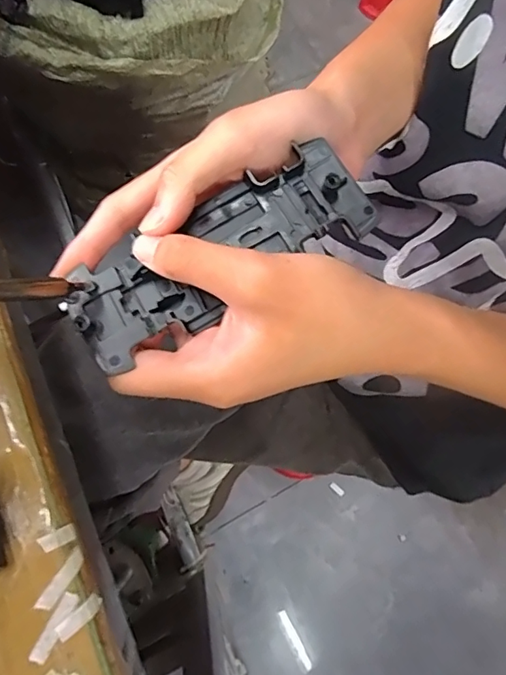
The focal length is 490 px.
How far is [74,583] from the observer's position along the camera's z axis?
0.17m

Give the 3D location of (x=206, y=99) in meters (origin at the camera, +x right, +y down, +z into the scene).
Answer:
(-0.073, -0.377, 0.710)

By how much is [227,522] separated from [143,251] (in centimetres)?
82.6

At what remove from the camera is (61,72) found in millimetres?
557

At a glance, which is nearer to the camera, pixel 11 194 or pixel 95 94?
pixel 95 94

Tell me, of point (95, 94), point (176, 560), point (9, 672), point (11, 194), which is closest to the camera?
point (9, 672)

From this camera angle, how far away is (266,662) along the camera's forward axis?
0.90m

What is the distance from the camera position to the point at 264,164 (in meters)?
0.20

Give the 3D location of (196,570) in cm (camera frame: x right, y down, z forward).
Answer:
(-8.1, 30.5, 71.9)

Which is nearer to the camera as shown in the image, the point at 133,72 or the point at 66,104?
the point at 133,72

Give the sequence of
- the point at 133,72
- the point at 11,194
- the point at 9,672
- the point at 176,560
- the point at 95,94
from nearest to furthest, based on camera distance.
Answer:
1. the point at 9,672
2. the point at 133,72
3. the point at 95,94
4. the point at 176,560
5. the point at 11,194

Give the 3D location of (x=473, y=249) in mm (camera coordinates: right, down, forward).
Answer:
(131, -55, 297)

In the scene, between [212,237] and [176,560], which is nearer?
[212,237]

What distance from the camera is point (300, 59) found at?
114.9 centimetres

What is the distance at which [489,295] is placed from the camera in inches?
12.02

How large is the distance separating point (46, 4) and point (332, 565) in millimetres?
965

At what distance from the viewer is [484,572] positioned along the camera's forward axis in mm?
964

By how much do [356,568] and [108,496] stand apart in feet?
2.28

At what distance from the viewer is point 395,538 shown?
3.134 ft

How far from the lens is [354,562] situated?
934 millimetres

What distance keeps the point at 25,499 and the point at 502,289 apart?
0.27 meters

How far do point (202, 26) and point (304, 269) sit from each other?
553 millimetres

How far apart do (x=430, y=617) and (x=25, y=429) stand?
93.1 centimetres
